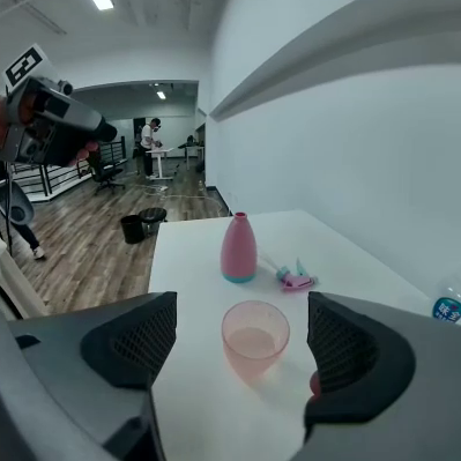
[INFO] object width the container: 6.9 cm
[INFO] shallower of the container and the cup: the cup
[INFO] range the cup at (255, 337) to the container at (238, 247): 16.7 cm
